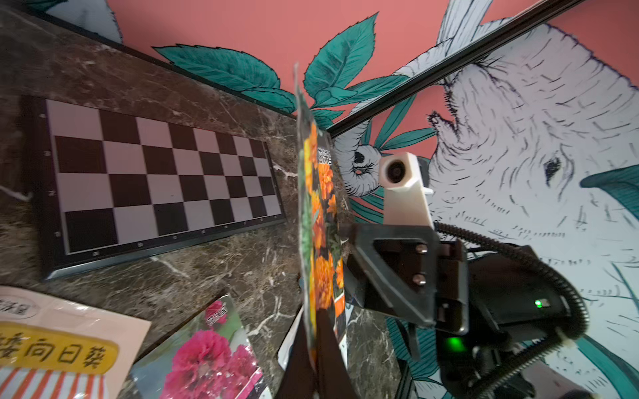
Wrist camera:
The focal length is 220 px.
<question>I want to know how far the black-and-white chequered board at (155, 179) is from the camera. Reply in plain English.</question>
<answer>Around 24.2 centimeters.</answer>
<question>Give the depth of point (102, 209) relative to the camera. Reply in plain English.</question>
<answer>19.9 centimeters or so.</answer>
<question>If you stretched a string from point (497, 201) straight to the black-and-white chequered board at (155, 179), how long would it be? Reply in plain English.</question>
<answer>They're about 70.5 centimeters apart.</answer>
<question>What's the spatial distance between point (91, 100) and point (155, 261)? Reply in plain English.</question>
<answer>Approximately 17.6 centimeters.</answer>
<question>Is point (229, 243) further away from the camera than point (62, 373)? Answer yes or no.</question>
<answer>yes</answer>
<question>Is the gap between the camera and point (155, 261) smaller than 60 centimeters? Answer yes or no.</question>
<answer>yes</answer>
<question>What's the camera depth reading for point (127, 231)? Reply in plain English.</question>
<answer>Roughly 20.9 centimeters.</answer>
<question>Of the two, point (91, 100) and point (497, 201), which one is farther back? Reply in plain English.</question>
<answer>Point (497, 201) is deeper.</answer>
